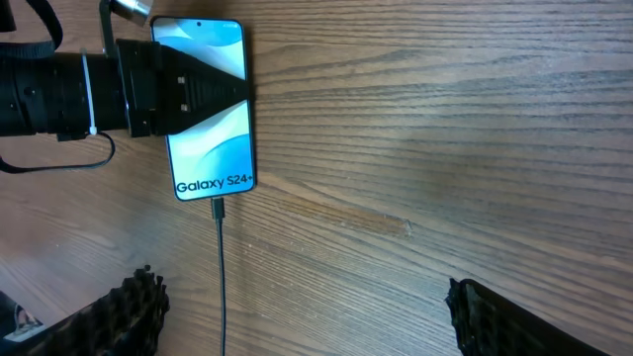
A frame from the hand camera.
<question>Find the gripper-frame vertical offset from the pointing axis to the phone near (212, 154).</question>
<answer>0.033 metres down</answer>
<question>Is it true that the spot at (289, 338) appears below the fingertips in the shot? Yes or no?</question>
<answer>yes</answer>
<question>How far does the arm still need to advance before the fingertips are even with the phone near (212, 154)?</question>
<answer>approx. 0.205 metres</answer>
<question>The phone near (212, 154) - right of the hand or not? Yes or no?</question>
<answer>no</answer>
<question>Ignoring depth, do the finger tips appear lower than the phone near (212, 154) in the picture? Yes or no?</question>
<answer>yes</answer>
